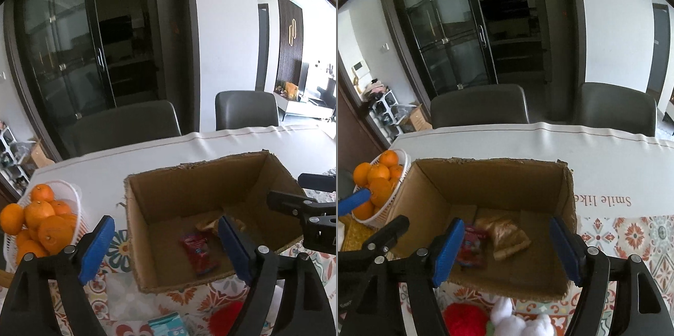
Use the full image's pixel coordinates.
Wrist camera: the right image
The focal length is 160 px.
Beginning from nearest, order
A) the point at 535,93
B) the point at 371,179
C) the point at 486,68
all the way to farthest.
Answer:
the point at 371,179
the point at 486,68
the point at 535,93

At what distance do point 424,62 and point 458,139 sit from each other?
4.242 feet

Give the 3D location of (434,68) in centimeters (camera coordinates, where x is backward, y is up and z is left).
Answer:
(-120.3, 97.3, 67.9)

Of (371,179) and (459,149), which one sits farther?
(459,149)

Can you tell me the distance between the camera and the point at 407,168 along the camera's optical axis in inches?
13.90

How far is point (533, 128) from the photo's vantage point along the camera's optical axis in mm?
468

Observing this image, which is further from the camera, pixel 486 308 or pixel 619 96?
pixel 619 96

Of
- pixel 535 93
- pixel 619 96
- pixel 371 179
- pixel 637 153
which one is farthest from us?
pixel 535 93

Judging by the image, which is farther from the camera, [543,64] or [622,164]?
[543,64]

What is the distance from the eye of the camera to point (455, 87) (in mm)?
1367

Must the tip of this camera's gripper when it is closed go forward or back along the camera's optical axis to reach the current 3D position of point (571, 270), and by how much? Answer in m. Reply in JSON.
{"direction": "back", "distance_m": 0.058}

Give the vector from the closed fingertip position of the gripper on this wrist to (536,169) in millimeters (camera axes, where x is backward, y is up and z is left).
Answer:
(-65, 43, -36)

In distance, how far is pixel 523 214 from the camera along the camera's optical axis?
0.951 ft

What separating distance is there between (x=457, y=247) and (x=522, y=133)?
1.338 ft

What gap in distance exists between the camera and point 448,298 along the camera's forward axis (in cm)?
21.1

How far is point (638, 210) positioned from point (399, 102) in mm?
2072

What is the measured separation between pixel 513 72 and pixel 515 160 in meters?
3.14

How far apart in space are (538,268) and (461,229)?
0.19m

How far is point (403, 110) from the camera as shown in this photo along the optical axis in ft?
4.33

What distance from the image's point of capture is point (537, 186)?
8.66 inches

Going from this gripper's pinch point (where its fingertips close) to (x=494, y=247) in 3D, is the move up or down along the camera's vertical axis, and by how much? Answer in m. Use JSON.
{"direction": "down", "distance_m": 0.092}

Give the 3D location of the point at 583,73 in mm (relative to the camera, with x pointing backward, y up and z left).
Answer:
(-942, 721, -578)

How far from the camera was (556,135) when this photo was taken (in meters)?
0.44

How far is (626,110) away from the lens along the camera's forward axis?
0.43m

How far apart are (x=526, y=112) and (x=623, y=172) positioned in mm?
333

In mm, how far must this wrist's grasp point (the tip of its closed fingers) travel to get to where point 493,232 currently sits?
143

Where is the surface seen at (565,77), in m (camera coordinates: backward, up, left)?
(-1.211, 0.827, -0.533)
